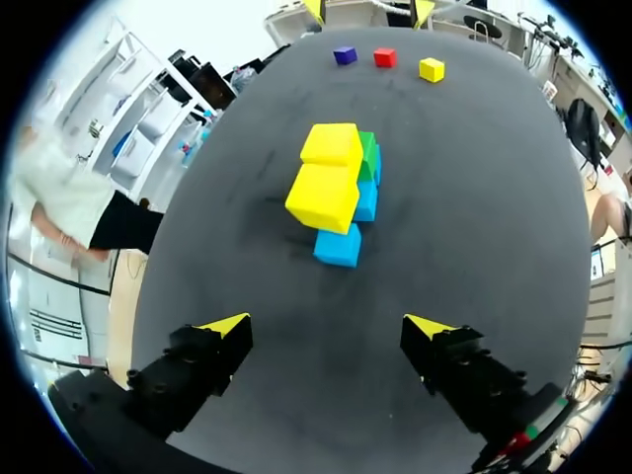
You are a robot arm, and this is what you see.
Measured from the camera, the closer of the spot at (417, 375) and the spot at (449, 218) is the spot at (417, 375).
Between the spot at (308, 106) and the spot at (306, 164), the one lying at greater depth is the spot at (308, 106).
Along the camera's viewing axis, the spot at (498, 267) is 5.6 inches out.
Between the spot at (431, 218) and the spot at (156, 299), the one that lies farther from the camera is the spot at (156, 299).
